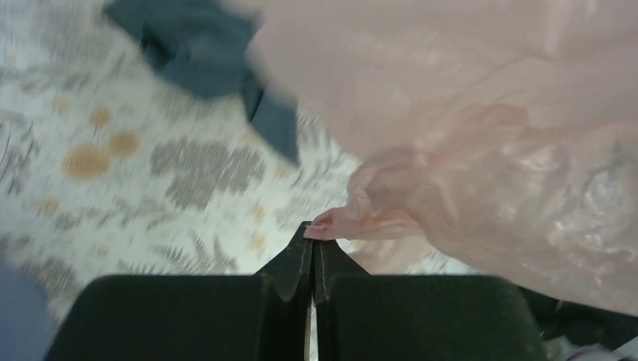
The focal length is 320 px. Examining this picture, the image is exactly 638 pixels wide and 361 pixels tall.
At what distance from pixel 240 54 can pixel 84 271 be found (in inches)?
11.13

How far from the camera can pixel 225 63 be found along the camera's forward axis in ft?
1.214

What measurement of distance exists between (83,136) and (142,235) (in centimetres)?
12.5

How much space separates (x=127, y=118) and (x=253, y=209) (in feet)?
0.575

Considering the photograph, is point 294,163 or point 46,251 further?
point 294,163

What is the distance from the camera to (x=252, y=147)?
1.351 feet

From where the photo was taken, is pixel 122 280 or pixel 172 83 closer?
pixel 122 280

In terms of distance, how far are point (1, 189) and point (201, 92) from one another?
0.211 metres

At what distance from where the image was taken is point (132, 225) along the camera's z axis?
0.335 metres

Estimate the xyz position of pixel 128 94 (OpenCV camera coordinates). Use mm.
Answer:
(-223, -104, 372)

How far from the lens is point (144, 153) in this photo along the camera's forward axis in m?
0.360

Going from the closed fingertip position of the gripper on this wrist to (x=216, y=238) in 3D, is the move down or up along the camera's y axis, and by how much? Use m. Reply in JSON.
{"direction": "down", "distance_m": 0.043}

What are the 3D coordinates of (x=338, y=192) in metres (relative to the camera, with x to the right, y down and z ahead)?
(0.024, 0.012, 0.441)

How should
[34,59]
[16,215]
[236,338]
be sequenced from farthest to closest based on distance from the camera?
[34,59]
[16,215]
[236,338]

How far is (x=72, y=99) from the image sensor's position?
1.139 feet

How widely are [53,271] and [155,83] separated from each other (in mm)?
226

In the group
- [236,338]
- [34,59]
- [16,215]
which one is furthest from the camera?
[34,59]

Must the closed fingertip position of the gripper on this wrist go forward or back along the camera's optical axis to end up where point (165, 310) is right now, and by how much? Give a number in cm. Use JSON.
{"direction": "back", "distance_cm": 11.7}

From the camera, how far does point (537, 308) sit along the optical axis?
0.446 m

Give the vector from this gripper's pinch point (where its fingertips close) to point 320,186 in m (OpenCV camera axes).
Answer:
(0.003, -0.015, 0.283)

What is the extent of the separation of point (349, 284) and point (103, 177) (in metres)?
0.381

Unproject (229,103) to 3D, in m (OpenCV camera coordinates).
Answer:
(-0.118, -0.104, 0.416)

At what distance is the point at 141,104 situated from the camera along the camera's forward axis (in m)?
0.374

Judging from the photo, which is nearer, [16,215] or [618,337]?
[16,215]

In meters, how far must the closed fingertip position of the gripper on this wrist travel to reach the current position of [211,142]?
0.285

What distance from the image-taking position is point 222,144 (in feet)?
1.303

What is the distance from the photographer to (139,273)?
0.326 metres
